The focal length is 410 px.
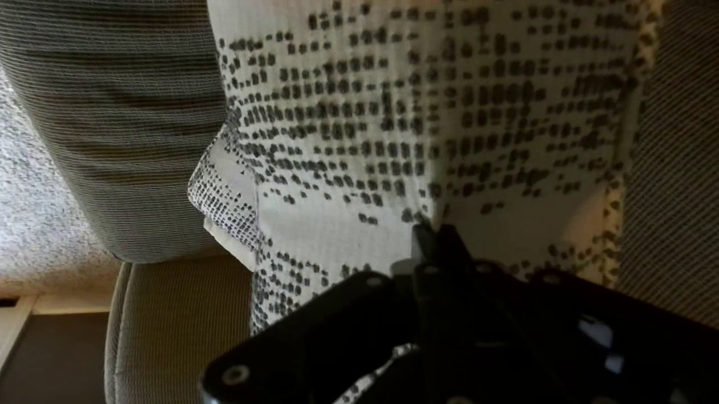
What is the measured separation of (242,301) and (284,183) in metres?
0.55

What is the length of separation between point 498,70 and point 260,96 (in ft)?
0.36

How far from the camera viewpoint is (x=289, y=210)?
22.4 centimetres

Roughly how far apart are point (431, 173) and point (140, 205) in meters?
0.60

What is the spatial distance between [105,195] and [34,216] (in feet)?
2.69

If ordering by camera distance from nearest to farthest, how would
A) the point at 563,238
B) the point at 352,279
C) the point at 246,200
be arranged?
1. the point at 352,279
2. the point at 563,238
3. the point at 246,200

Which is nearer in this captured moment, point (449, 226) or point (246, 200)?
point (449, 226)

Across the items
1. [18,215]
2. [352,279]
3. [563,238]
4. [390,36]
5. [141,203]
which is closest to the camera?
[352,279]

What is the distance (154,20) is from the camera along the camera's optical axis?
18.02 inches

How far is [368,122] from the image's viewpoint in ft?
0.59

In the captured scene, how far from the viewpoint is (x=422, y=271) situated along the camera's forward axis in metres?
0.13

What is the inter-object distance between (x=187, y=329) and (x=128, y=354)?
0.10 m

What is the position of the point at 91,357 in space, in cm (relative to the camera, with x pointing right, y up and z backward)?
(-88.9, -50.8, -136.1)

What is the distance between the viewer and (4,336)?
4.476 feet

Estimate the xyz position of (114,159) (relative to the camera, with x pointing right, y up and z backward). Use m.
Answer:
(-0.346, 0.063, -0.577)

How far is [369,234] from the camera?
0.20 meters

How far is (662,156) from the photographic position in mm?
370

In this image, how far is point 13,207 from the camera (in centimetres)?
117.1

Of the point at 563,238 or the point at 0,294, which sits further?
the point at 0,294

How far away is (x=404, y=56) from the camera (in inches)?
6.37

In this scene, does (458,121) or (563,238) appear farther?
(563,238)

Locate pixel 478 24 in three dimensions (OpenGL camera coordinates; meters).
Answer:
(0.045, 0.069, -0.158)

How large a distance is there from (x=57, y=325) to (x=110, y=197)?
1120 millimetres
